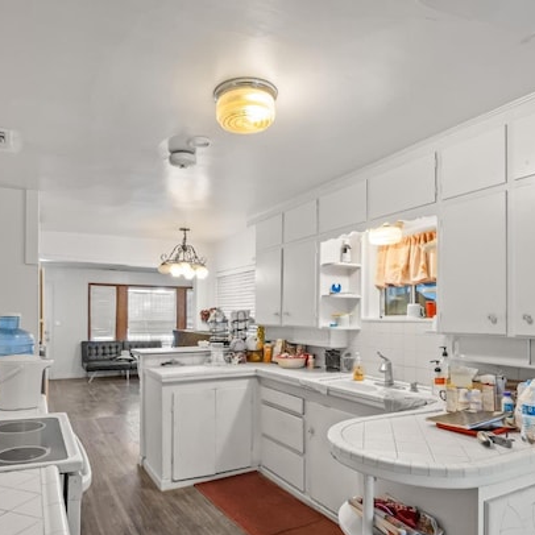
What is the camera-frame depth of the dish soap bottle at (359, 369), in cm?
319.9
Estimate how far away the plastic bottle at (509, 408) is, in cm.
197.0
